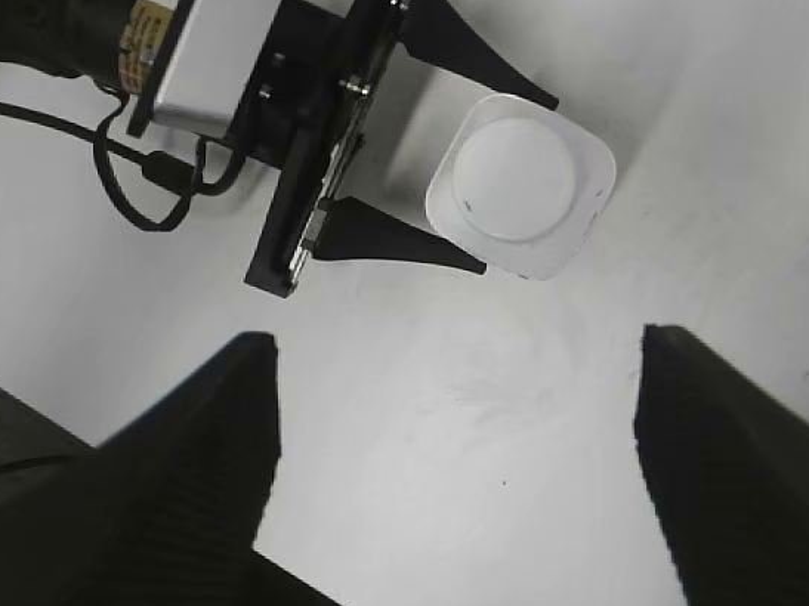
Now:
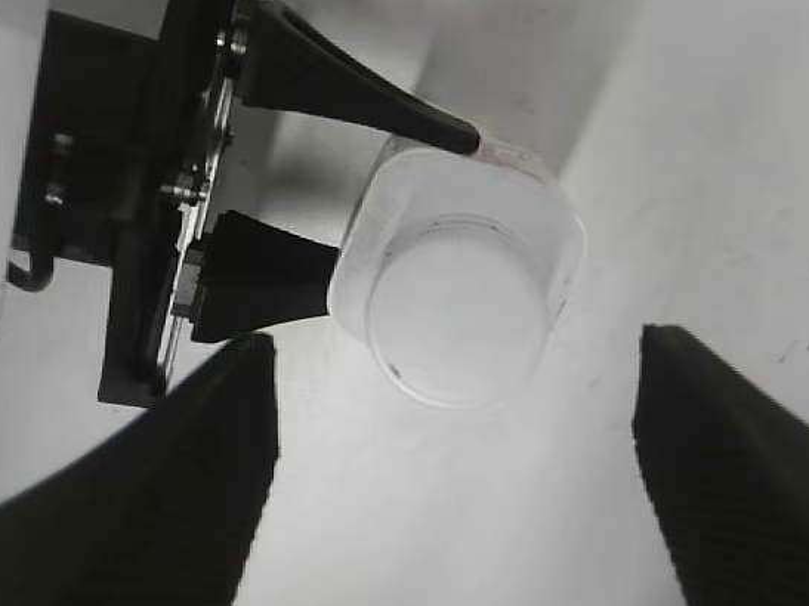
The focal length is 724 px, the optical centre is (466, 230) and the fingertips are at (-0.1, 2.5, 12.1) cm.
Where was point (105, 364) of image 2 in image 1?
[255, 255]
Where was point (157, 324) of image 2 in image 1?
[297, 231]
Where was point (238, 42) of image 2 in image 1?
[405, 3]
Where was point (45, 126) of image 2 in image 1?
[270, 48]
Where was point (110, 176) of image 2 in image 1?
[302, 83]
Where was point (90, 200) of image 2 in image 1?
[285, 104]
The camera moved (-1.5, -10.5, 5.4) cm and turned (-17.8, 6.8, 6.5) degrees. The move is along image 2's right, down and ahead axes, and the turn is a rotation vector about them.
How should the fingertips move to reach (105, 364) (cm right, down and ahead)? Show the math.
Match in image 1: (255, 255)
Lens distortion: small
Corrected for the turn = (255, 255) rotated by (17.8, -6.8, -6.5) degrees = (140, 53)
Parallax in y = 53 - 364 = -311 px
Pixels from centre = 53 - 230 = -177 px
Depth = (focal length · move down - pixels from centre · move ahead) / parallax = (724 · (-10.5) - (-177) · 5.4) / (-311) = (-7602 - (-955.8)) / (-311) = -6646.2 / (-311) = 21.4 cm
Right of the camera ≈ -10.5 cm
Down from the camera ≈ 3.9 cm
From the fingertips = (right, down, depth) - fingertips = (-10.5, 3.9, 21.4) - (-0.1, 2.5, 12.1) = (-10.4, 1.4, 9.3) cm
Between the fingers? no
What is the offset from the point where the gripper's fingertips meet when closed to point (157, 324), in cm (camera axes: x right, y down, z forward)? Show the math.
Match in image 1: (297, 231)
Lens distortion: small
Corrected for the turn = (297, 231) rotated by (17.8, -6.8, -6.5) degrees = (180, 21)
Parallax in y = 21 - 324 = -303 px
Pixels from centre = 21 - 230 = -209 px
Depth = (focal length · move down - pixels from centre · move ahead) / parallax = (724 · (-10.5) - (-209) · 5.4) / (-303) = (-7602 - (-1128.6)) / (-303) = -6473.4 / (-303) = 21.4 cm
Right of the camera = (x - centre x) · depth / focal length = (157 - 466) · 21.4 / 724 = -9.1 cm
Down from the camera = (y - centre y) · depth / focal length = (324 - 230) · 21.4 / 724 = 2.8 cm
From the fingertips = (right, down, depth) - fingertips = (-9.1, 2.8, 21.4) - (-0.1, 2.5, 12.1) = (-9.0, 0.3, 9.3) cm
Between the fingers? no
